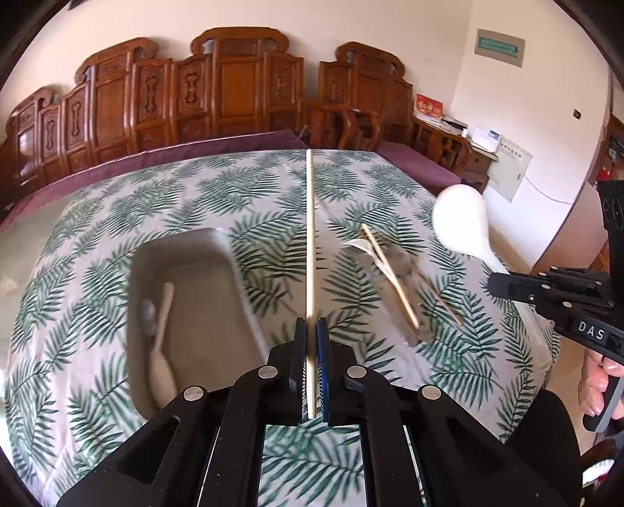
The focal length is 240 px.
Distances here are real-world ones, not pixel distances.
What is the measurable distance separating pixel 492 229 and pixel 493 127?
80.8 centimetres

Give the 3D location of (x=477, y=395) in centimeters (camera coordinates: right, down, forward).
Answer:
(20.0, 15.7, 20.7)

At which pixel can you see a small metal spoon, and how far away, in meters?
(149, 318), 0.212 meters

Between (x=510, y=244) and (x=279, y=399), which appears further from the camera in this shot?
(x=510, y=244)

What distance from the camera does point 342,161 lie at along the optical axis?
24.87 inches

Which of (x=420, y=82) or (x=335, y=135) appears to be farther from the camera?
(x=420, y=82)

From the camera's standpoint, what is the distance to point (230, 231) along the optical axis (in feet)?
1.160

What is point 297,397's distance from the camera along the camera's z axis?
0.240 feet

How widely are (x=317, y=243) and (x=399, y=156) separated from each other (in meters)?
0.984

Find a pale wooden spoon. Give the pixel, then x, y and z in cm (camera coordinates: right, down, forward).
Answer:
(161, 376), at (-13.6, 10.0, 16.9)

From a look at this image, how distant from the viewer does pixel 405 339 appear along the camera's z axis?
0.848ft

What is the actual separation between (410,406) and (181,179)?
0.566 metres

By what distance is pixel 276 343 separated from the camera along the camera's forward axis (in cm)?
23.8

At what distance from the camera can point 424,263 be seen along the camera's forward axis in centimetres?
36.4

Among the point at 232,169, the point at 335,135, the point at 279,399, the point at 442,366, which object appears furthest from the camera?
the point at 335,135

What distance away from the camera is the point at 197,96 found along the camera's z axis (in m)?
0.879

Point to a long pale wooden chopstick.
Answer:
[311, 233]

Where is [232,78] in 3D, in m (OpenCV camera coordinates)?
(-0.402, -0.949, 0.894)

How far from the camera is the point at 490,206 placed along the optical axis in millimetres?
1450

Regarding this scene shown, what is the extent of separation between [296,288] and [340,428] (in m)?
0.171
